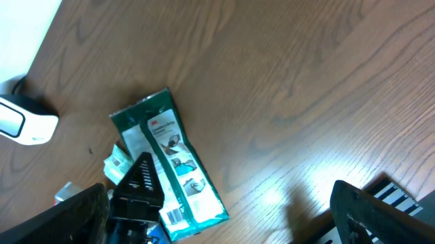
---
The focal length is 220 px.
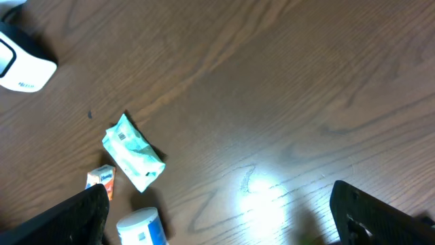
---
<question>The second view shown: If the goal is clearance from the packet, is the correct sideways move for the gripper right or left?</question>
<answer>Right</answer>
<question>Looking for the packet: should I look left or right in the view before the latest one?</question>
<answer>Left</answer>
